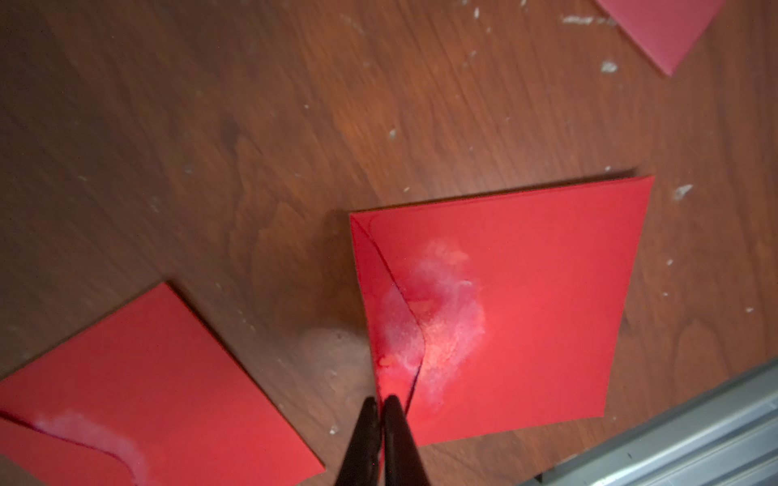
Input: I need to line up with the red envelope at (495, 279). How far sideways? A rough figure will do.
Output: 4 cm to the right
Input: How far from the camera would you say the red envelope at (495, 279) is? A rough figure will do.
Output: 11 cm
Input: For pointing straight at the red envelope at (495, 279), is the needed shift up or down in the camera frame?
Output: Up
